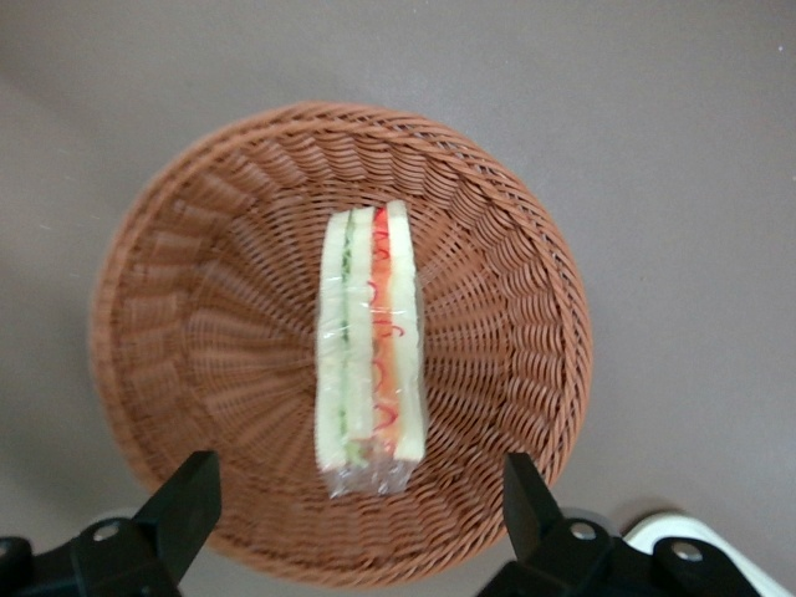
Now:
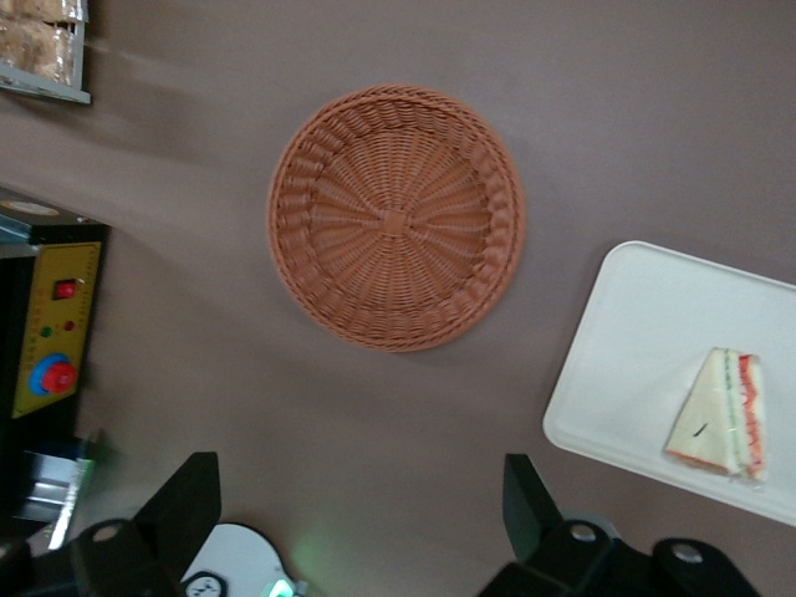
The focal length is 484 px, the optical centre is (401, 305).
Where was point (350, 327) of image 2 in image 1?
hidden
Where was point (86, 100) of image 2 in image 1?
out of view
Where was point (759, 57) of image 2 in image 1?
out of view
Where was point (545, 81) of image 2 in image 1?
[674, 229]
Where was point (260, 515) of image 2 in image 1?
out of view
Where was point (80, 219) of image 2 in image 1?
out of view
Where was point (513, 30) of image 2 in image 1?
[663, 124]
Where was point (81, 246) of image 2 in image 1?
out of view
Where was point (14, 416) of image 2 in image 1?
out of view
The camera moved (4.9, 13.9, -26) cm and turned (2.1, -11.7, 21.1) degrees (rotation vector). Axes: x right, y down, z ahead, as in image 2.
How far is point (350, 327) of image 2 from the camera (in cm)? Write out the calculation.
In image 1: hidden, so can't triangulate
Depth by eye ~ 57.5 cm
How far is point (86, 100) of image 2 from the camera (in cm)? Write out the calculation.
In image 1: out of view, so can't triangulate
Depth by eye ~ 61.4 cm
